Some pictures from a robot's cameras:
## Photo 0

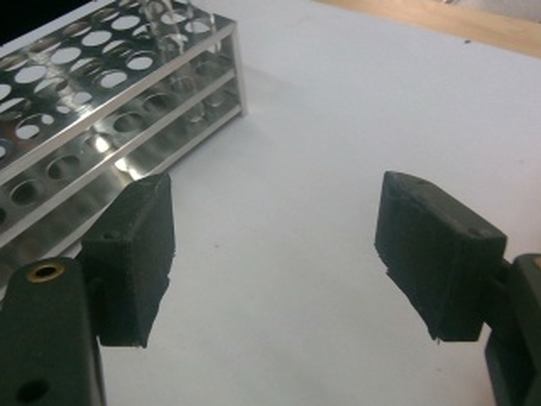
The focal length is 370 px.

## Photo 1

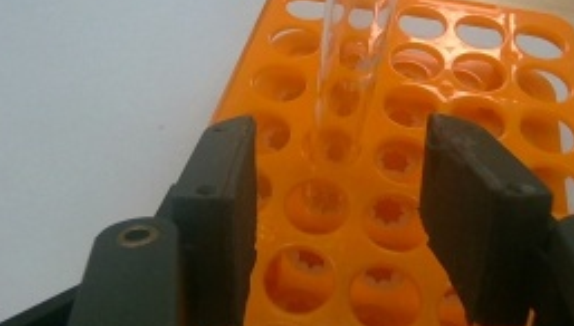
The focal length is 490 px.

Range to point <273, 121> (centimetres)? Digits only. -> 16.0
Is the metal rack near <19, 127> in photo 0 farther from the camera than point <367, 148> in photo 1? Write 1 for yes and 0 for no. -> 1
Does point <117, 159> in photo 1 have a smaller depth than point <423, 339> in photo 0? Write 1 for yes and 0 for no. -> 0
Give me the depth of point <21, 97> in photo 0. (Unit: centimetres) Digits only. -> 19.3
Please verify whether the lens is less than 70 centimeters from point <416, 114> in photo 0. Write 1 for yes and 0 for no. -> 1
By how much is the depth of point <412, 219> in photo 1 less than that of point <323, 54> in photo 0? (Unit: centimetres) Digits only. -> 19.5
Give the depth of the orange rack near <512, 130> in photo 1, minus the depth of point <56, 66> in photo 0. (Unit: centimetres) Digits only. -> -5.6
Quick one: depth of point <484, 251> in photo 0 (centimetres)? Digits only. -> 7.4
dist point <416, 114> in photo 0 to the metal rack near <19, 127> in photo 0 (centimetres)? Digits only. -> 25.4
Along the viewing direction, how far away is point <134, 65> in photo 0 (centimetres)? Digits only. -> 20.5
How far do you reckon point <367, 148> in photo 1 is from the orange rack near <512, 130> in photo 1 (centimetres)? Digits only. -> 4.8
